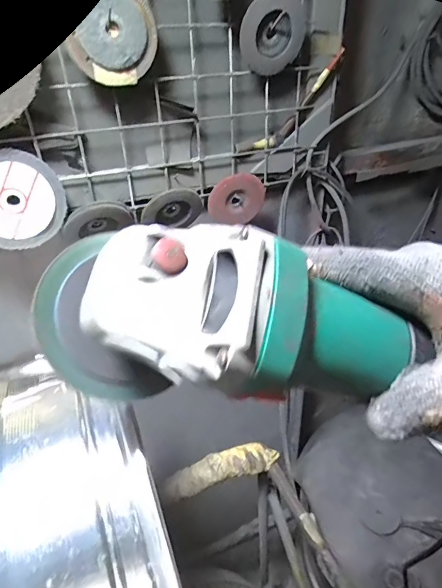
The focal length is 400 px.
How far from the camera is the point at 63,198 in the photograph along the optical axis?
1.713 ft

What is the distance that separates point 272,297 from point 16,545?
21.2 cm

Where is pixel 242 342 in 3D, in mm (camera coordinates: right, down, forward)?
(9, 19, 155)

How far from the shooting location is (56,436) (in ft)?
0.907

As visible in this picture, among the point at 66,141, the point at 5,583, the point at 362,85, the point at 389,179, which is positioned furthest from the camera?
the point at 389,179

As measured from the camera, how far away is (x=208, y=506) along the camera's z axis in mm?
1237

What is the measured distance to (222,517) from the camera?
122.8 cm

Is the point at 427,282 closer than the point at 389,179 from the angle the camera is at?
Yes

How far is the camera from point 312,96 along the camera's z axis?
59.8 centimetres

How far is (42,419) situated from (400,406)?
23.7 centimetres

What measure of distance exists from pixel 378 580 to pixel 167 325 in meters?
0.917

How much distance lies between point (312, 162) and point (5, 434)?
57.1cm

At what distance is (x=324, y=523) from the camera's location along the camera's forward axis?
91.0cm

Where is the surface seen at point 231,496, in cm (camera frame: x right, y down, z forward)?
(3.2, 63.3, 124.8)

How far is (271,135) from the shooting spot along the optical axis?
2.011 feet

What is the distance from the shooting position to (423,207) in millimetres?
868

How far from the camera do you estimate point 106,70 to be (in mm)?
462

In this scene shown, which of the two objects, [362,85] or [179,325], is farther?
[362,85]

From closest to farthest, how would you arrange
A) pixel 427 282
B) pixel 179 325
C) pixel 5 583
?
pixel 179 325, pixel 427 282, pixel 5 583

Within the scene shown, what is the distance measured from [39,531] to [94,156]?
0.456 metres

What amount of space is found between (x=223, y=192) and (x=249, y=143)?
0.281 feet

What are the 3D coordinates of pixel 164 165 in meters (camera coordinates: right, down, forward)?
(-0.080, -0.185, 0.566)

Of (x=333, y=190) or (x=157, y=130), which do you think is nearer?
(x=157, y=130)
